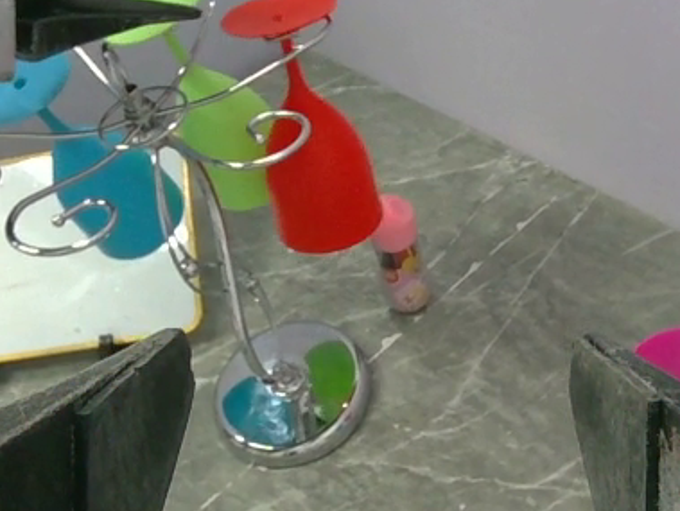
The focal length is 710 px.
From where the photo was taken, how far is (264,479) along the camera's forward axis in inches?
24.08

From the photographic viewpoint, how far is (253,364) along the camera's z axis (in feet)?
1.936

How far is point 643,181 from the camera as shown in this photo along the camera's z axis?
0.686 m

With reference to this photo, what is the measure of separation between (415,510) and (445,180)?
0.388 meters

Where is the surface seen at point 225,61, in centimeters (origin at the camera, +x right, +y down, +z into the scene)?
(-16.6, -28.4, 105.4)

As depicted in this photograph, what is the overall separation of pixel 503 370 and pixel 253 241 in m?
0.332

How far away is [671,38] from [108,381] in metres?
0.582

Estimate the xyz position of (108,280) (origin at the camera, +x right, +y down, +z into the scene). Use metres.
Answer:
(-0.233, 0.025, 0.738)

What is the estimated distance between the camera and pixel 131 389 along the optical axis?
11.8cm

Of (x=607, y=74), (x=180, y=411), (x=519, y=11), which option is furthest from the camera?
(x=519, y=11)

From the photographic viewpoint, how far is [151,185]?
1.807 feet

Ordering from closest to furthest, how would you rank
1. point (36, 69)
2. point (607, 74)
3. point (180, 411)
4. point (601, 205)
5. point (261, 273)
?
point (180, 411) < point (36, 69) < point (607, 74) < point (601, 205) < point (261, 273)

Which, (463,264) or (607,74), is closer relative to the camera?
(607,74)

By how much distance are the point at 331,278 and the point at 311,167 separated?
27.3 cm

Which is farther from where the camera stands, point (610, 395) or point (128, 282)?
point (128, 282)

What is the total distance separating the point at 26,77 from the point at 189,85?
102 millimetres

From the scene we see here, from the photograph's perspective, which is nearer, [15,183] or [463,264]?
[463,264]

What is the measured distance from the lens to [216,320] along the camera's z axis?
2.440 ft

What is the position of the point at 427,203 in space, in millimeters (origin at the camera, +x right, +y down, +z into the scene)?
(100, -59, 790)

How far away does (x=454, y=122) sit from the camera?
2.872 ft

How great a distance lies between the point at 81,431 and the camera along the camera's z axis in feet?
0.326

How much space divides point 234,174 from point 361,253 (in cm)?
27.0

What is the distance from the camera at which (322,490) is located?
592 mm
